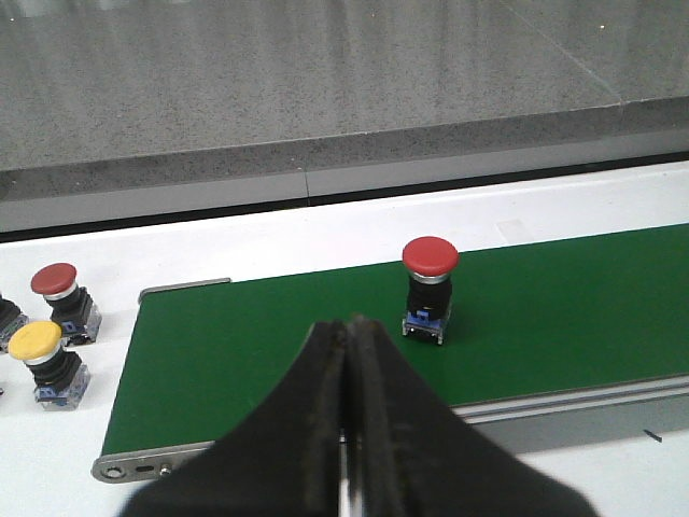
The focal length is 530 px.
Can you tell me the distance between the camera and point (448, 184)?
26.46 inches

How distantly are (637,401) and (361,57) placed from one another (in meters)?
0.591

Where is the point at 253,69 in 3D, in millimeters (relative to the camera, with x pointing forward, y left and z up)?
(772, 134, 241)

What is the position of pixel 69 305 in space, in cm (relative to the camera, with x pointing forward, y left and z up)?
(48.2, 25.0, -6.4)

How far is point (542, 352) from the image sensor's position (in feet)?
1.247

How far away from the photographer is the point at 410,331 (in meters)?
0.392

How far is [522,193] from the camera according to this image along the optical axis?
65.9 centimetres

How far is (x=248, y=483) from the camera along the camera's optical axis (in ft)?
0.197

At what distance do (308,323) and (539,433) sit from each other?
196 mm

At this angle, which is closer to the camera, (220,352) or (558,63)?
(220,352)

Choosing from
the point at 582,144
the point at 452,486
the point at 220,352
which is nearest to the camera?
the point at 452,486

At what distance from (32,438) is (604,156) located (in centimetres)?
67.9

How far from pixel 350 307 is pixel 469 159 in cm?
30.5

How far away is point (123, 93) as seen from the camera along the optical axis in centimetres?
72.9

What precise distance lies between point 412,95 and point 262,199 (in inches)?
9.12

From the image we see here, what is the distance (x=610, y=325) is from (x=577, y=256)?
79 mm

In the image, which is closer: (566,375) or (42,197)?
(566,375)

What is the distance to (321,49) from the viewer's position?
823mm

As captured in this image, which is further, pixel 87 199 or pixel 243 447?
pixel 87 199

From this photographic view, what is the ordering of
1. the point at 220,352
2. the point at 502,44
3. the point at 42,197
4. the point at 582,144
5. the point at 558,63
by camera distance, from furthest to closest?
the point at 502,44, the point at 558,63, the point at 582,144, the point at 42,197, the point at 220,352

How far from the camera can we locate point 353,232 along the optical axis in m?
0.617

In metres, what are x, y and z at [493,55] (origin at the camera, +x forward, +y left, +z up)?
(0.758, -0.211, 0.256)

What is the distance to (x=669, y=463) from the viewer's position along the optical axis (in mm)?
381
